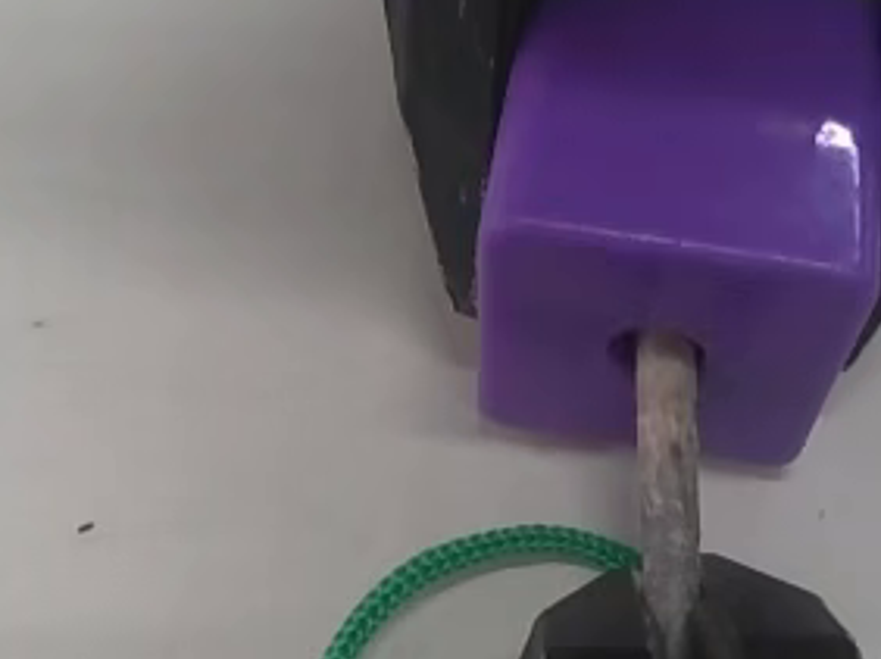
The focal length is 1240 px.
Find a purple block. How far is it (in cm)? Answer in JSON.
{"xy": [685, 182], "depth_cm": 8.7}
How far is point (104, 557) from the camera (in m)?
0.103
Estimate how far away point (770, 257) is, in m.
0.086
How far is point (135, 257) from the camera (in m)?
0.118
